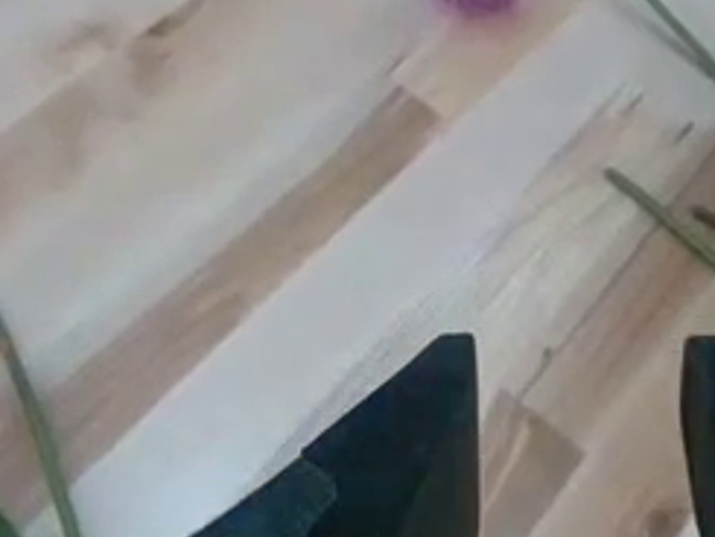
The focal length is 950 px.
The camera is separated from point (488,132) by 41.4 cm.
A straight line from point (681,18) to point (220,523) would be 44.2 cm long.
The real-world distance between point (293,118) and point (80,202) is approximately 9.3 cm.
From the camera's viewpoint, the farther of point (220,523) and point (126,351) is point (126,351).
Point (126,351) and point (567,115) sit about 21.2 cm from each other.
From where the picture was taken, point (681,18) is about 45.0 cm away.
